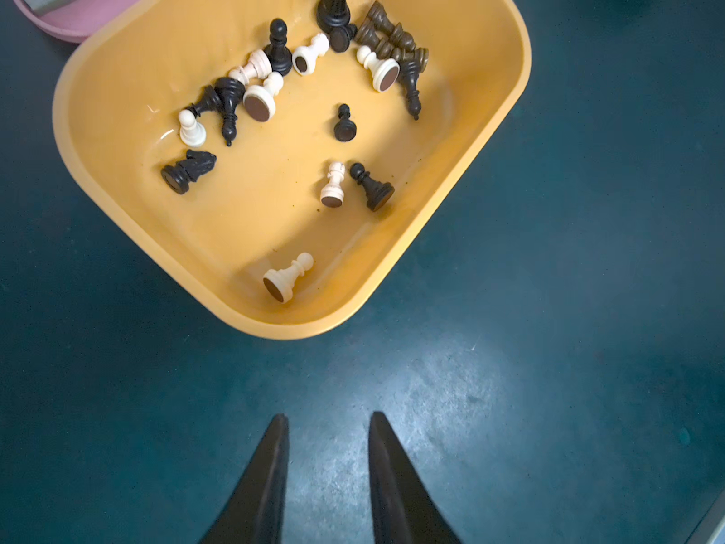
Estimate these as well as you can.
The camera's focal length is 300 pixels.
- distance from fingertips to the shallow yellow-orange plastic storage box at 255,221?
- 134 mm
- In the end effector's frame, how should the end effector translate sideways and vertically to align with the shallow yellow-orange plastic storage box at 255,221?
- 46 mm left, 23 mm up
